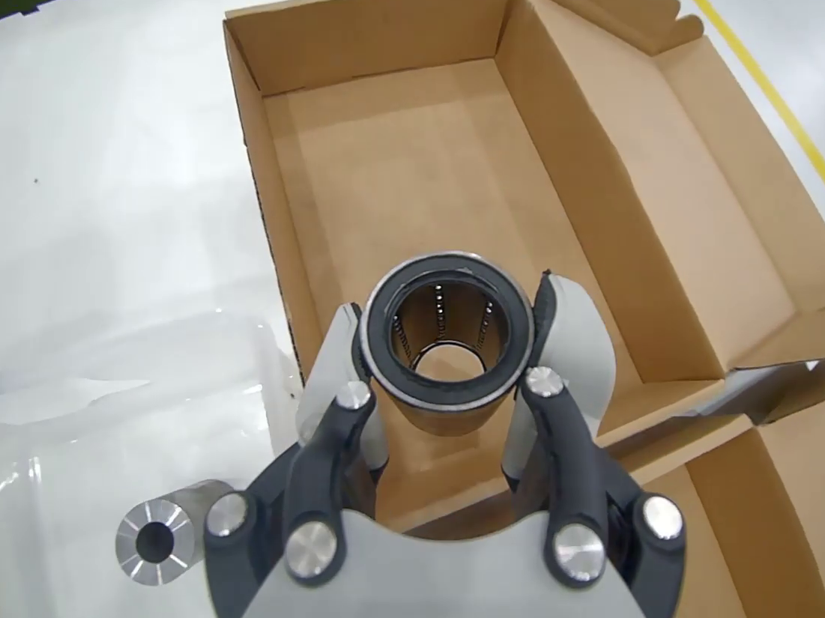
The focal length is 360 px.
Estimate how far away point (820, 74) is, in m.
1.377
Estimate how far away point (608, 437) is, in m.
0.172
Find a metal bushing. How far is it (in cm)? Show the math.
Pixel: (156, 541)
Opposite edges: (164, 494), (189, 567)
Span in the image = √((189 - 164)² + (567 - 494)²) = 77 px
Real span ≈ 3.5 cm
Depth = focal length · real span / span in the image = 360 · 3.5 / 77 = 16.4 cm
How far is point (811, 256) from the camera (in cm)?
30.5
